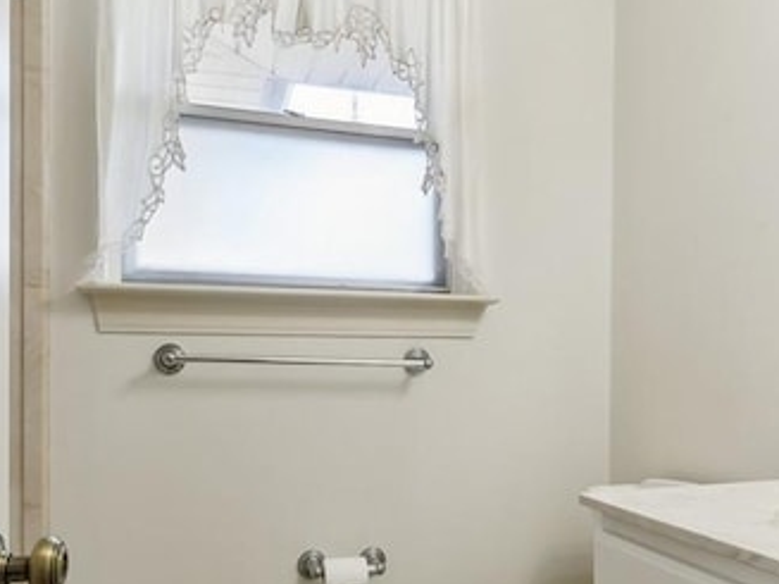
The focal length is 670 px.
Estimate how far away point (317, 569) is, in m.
1.605
